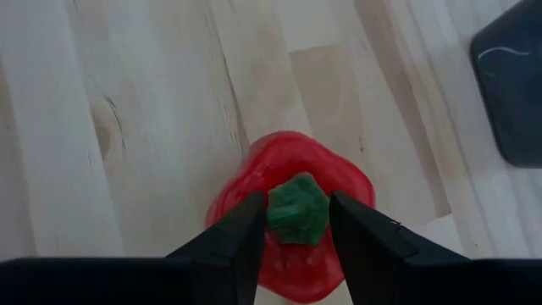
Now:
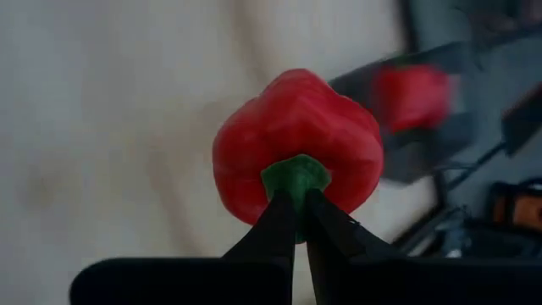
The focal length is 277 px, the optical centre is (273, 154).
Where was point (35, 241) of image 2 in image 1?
[92, 190]
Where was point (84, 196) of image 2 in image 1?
[149, 146]
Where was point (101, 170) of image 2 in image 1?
[170, 119]
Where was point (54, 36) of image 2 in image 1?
out of view
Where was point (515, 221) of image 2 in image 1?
out of view
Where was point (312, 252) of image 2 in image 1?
on the gripper
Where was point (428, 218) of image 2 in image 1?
out of view
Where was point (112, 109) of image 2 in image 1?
[190, 51]
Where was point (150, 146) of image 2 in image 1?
[228, 97]
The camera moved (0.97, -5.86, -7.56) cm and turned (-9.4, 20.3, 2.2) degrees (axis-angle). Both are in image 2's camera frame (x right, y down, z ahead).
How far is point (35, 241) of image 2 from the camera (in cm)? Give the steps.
In image 1: (92, 190)
Lens distortion: small
Without the rotation = (92, 190) rotated by (9.4, -20.3, -2.2) degrees = (-95, 161)
Shift in x = -95 − 35 = -130 px
Pixels from centre = -95 − 273 = -368 px
Depth = (focal length × move right − pixels from centre × move ahead) ÷ shift = (277 × 0.97 − (-368) × (-7.56)) ÷ (-130) = (268.69 − 2782.08) ÷ (-130) = -2513.39 ÷ (-130) = 19.3 cm
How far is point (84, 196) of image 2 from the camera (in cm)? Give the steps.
In image 1: (149, 146)
Lens distortion: small
Without the rotation = (149, 146) rotated by (9.4, -20.3, -2.2) degrees = (-5, 99)
Shift in y = 99 − 196 = -97 px
Pixels from centre = 99 − 154 = -55 px
Depth = (focal length × move down − pixels from centre × move ahead) ÷ shift = (277 × (-5.86) − (-55) × (-7.56)) ÷ (-97) = (-1623.22 − 415.8) ÷ (-97) = -2039.02 ÷ (-97) = 21.0 cm
